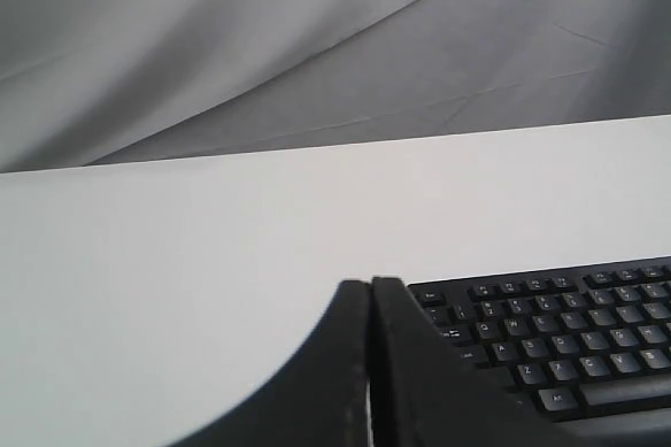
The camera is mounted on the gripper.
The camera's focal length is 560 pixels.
keyboard position in the image = <598, 339>
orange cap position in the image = Not in the image
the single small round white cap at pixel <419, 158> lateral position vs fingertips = Not in view
